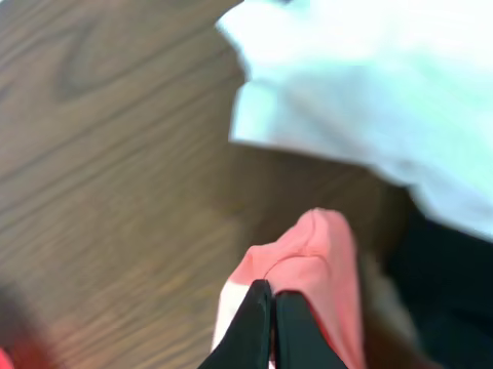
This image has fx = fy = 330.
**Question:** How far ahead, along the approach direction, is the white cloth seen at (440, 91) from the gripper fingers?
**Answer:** I'd say 0.053 m.

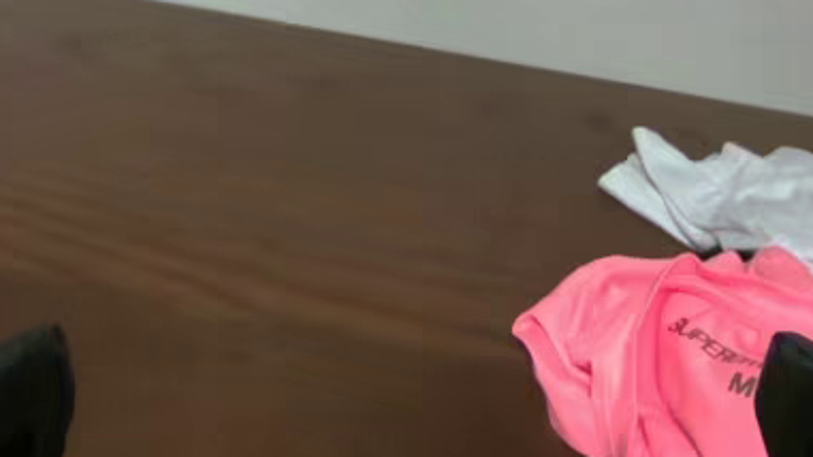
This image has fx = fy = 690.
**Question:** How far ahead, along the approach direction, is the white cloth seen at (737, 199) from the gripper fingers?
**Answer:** I'd say 0.299 m.

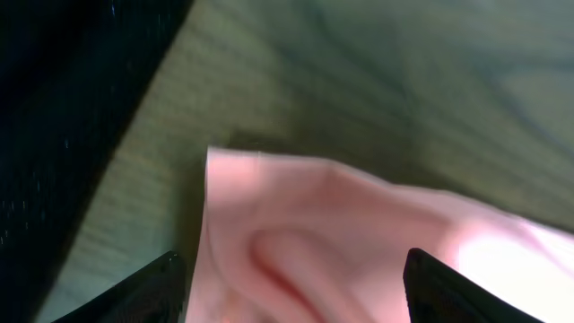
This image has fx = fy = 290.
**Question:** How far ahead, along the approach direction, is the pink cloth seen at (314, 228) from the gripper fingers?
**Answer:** I'd say 0.031 m.

